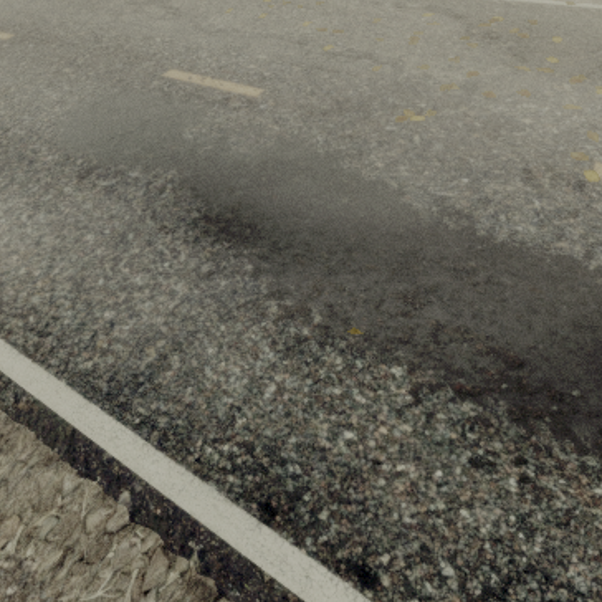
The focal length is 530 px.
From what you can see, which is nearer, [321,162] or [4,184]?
[321,162]

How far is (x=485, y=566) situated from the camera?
9.09 ft

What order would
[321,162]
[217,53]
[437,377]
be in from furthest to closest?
[217,53], [321,162], [437,377]

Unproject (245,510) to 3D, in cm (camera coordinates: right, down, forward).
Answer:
(-30, 110, 312)

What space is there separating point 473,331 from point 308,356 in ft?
3.56

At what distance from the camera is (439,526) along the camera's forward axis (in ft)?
9.51

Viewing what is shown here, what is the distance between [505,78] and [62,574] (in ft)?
18.3

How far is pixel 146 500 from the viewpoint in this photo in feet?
10.8

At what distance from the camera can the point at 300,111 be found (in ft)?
17.6

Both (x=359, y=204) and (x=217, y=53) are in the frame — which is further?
(x=217, y=53)

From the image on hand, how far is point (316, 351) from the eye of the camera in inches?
142

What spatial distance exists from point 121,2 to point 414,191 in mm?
7023

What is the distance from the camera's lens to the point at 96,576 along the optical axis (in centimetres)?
317

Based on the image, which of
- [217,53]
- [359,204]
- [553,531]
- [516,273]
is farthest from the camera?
[217,53]

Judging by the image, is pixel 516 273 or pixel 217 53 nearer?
pixel 516 273

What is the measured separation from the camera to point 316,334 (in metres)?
3.67

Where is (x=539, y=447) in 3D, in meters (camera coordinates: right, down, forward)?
(1.30, 0.76, 3.02)

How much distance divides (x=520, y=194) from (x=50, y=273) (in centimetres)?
390

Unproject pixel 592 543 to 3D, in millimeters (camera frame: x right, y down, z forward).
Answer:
(1397, 1126, 2740)

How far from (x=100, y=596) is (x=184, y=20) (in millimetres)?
7236

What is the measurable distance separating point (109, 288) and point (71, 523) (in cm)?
164

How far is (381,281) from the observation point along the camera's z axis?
3840 mm

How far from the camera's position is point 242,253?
4.22 metres
